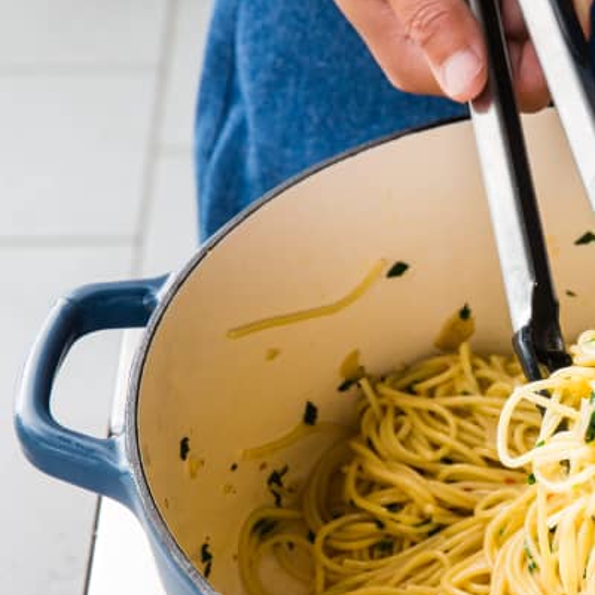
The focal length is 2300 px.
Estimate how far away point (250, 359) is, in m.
0.886
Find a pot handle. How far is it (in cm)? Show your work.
Location: (42, 375)
Endpoints: (63, 479), (95, 286)
Size in pixels = √((95 - 63)² + (479 - 286)²) = 196 px
True size ≈ 6.5 cm
Distance from the camera = focal length × true size / size in pixels = 2300 × 6.5 / 196 = 76.3 cm
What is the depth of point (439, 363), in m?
0.959
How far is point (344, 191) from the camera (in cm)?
89.0
